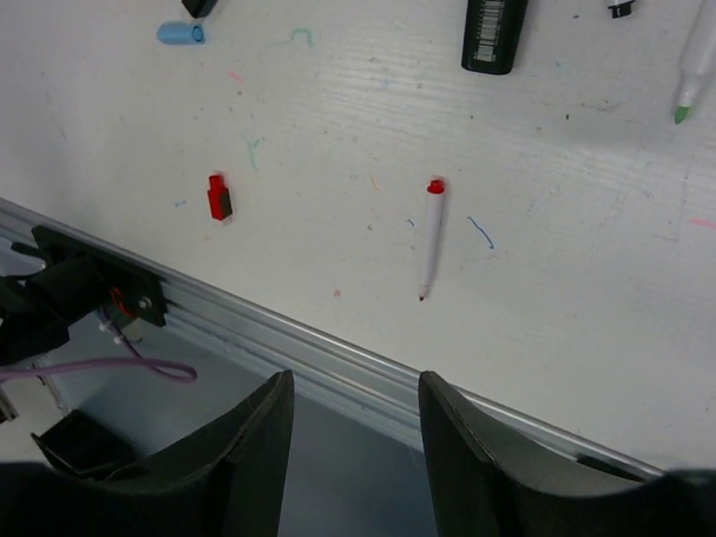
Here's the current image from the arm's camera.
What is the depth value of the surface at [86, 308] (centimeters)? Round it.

The camera is 49 cm from the surface at [86, 308].

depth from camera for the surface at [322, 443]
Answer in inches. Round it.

Looks like 19 in.

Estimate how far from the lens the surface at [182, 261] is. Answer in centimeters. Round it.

It's about 44 cm away.

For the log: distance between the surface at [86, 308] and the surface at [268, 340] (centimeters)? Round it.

Best guess: 21 cm.

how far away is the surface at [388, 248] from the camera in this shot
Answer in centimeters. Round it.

The camera is 31 cm from the surface at [388, 248].

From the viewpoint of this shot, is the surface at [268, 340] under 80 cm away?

yep

